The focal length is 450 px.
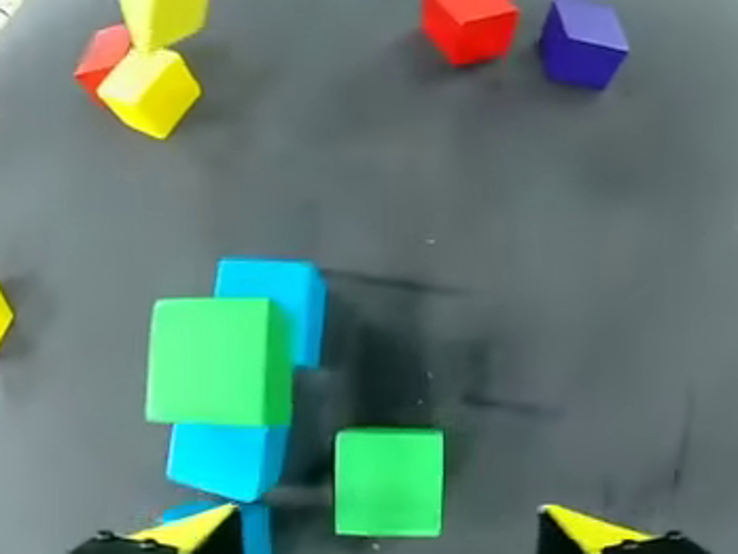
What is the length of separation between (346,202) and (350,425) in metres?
0.08

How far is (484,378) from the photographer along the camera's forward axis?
14.9cm

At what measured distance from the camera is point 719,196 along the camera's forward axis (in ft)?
0.54

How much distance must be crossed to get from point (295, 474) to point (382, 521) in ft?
0.14

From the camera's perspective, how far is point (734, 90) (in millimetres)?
183

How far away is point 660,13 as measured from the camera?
0.20 m

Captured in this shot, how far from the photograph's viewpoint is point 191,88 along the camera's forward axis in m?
0.18

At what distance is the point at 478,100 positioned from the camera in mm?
181

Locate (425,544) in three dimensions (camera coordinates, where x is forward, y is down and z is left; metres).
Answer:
(0.134, 0.092, -0.018)

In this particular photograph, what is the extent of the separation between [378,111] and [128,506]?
0.19m

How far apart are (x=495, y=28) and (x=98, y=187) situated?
0.19 metres

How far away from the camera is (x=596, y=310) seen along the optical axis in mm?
153

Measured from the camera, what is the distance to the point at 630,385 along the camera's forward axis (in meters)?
0.14

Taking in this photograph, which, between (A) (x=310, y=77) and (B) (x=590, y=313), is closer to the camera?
(B) (x=590, y=313)

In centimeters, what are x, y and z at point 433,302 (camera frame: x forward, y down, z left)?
(15.8, 0.9, -2.3)

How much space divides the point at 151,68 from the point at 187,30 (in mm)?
105

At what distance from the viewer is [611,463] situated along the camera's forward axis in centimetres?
13.7

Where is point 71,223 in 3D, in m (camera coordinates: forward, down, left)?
(0.179, -0.031, 0.141)

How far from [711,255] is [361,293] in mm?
154

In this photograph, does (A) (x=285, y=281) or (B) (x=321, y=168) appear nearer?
(A) (x=285, y=281)

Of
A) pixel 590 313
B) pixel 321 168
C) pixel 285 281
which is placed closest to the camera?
pixel 285 281

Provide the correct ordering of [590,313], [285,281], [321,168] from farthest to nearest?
[321,168]
[590,313]
[285,281]
